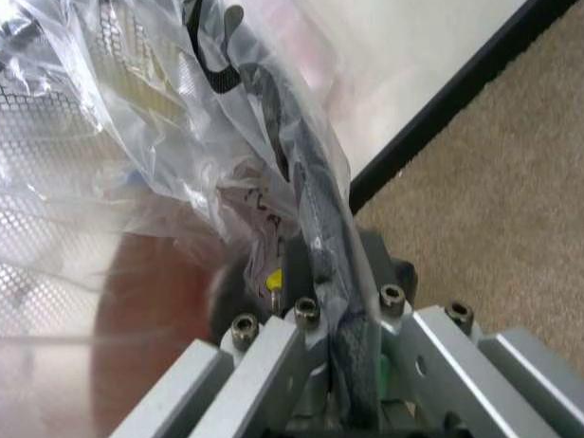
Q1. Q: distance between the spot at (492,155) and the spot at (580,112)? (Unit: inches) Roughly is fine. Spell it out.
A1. Four inches

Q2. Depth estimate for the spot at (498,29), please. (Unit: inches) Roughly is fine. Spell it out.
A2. Sixteen inches

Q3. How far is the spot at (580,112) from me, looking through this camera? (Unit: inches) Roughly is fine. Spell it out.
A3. Fourteen inches

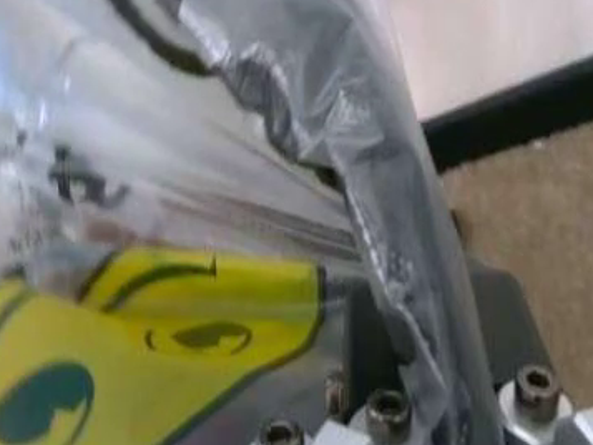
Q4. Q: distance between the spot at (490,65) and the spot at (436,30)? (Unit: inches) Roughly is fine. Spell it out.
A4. Two inches

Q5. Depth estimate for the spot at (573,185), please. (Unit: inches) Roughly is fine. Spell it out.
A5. Seventeen inches

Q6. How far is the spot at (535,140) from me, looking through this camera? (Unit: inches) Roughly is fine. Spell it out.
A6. Eighteen inches

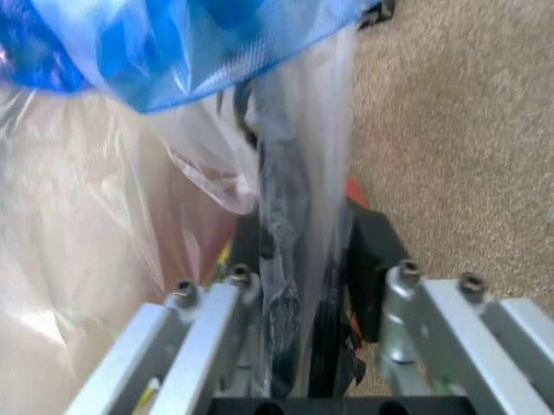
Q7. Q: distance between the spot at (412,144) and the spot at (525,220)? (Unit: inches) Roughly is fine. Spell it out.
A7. Four inches

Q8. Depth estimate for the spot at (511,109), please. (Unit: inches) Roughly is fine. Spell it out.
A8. Eleven inches

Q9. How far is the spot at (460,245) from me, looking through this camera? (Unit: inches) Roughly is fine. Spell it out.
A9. Eleven inches

